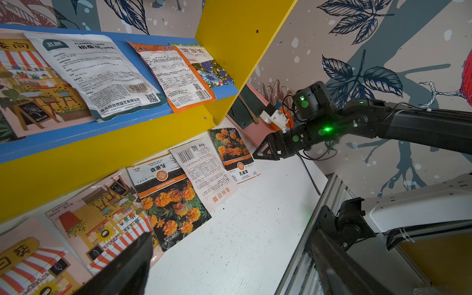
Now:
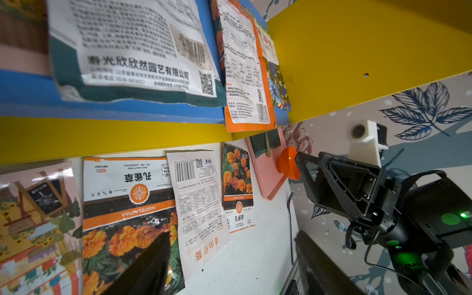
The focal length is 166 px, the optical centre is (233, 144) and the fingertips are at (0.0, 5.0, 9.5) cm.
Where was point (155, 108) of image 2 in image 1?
[129, 116]
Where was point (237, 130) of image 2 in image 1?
[182, 111]
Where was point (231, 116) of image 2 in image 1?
[175, 105]
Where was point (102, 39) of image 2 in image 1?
[102, 103]
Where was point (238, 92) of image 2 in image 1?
[177, 92]
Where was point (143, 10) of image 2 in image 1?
[110, 87]
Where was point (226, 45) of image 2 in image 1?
[160, 74]
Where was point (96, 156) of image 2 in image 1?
[132, 165]
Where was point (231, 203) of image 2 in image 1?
[232, 165]
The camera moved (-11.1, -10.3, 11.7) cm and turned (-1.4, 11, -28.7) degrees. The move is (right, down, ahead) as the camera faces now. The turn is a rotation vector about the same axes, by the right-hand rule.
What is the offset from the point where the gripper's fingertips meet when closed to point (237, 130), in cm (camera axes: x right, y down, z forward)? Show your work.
In image 1: (182, 111)
Lens distortion: small
Corrected for the turn = (182, 111) rotated by (1.4, -11, 28.7) degrees = (171, 74)
Parallax in x = 171 - 237 = -66 px
Pixels from centre = 171 - 233 = -62 px
Depth = (focal length * move right - pixels from centre * move ahead) / parallax = (166 * (-11.1) - (-62) * 11.7) / (-66) = (-1842.6 - (-725.4)) / (-66) = -1117.2 / (-66) = 16.9 cm
Right of the camera ~ 0.5 cm
Down from the camera ~ -1.3 cm
From the fingertips = (right, down, depth) - fingertips = (0.5, -1.3, 16.9) - (0.0, 5.0, 9.5) = (0.5, -6.3, 7.4) cm
Between the fingers? no
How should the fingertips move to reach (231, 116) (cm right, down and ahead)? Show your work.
In image 1: (175, 105)
Lens distortion: small
Corrected for the turn = (175, 105) rotated by (1.4, -11, 28.7) degrees = (167, 64)
Parallax in x = 167 - 231 = -64 px
Pixels from centre = 167 - 233 = -66 px
Depth = (focal length * move right - pixels from centre * move ahead) / parallax = (166 * (-11.1) - (-66) * 11.7) / (-64) = (-1842.6 - (-772.2)) / (-64) = -1070.4 / (-64) = 16.7 cm
Right of the camera ~ -0.1 cm
Down from the camera ~ -2.6 cm
From the fingertips = (right, down, depth) - fingertips = (-0.1, -2.6, 16.7) - (0.0, 5.0, 9.5) = (-0.1, -7.6, 7.2) cm
Between the fingers? no
